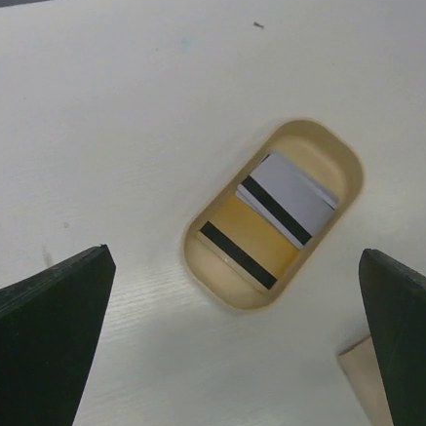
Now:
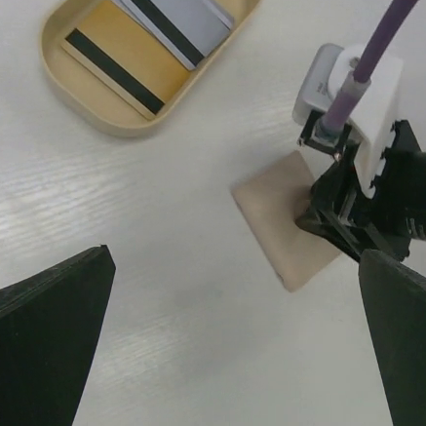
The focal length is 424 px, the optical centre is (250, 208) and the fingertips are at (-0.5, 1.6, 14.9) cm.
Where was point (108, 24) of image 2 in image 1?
[233, 215]
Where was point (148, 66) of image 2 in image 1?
[264, 248]
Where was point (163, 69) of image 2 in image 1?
[276, 250]
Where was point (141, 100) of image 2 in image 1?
[258, 278]
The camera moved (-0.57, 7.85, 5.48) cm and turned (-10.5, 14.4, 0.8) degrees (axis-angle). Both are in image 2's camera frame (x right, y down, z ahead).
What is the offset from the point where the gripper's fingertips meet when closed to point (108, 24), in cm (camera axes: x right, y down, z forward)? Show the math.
Match in image 1: (233, 215)
Lens distortion: small
With the camera's turn undone = (233, 215) rotated by (10.5, -14.4, -0.8) degrees = (121, 136)
Disparity in y = 136 - 24 = 112 px
Pixels from centre = 136 - 208 = -72 px
Depth = (focal length × move down - pixels from centre × move ahead) / disparity = (424 × 7.85 - (-72) × 5.48) / 112 = (3328.4 - (-394.56)) / 112 = 3722.96 / 112 = 33.2 cm
Right of the camera = (x - centre x) × depth / focal length = (108 - 250) × 33.2 / 424 = -11.1 cm
Down from the camera = (y - centre y) × depth / focal length = (24 - 208) × 33.2 / 424 = -14.4 cm
From the fingertips = (right, down, depth) - fingertips = (-11.1, -14.4, 33.2) - (-0.5, 1.6, 14.9) = (-10.6, -16.0, 18.3) cm
Between the fingers? no
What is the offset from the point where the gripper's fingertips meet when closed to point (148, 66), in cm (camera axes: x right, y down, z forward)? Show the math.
Match in image 1: (264, 248)
Lens distortion: small
With the camera's turn undone = (264, 248) rotated by (10.5, -14.4, -0.8) degrees = (156, 170)
Disparity in y = 170 - 66 = 104 px
Pixels from centre = 170 - 208 = -38 px
Depth = (focal length × move down - pixels from centre × move ahead) / disparity = (424 × 7.85 - (-38) × 5.48) / 104 = (3328.4 - (-208.24)) / 104 = 3536.64 / 104 = 34.0 cm
Right of the camera = (x - centre x) × depth / focal length = (148 - 250) × 34.0 / 424 = -8.2 cm
Down from the camera = (y - centre y) × depth / focal length = (66 - 208) × 34.0 / 424 = -11.4 cm
From the fingertips = (right, down, depth) - fingertips = (-8.2, -11.4, 34.0) - (-0.5, 1.6, 14.9) = (-7.7, -13.0, 19.1) cm
Between the fingers? no
